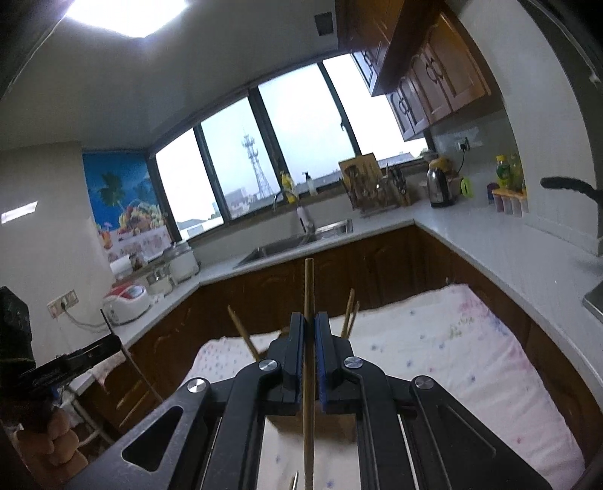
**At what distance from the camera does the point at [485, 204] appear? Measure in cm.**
86 cm.

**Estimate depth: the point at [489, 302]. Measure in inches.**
It's roughly 17 in from the lens.

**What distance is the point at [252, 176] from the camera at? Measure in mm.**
Depth: 2075 mm.

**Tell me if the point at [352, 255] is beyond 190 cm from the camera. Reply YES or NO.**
NO

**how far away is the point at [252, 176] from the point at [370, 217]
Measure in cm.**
About 122 cm, straight-line.

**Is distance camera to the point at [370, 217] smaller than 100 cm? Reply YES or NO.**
NO

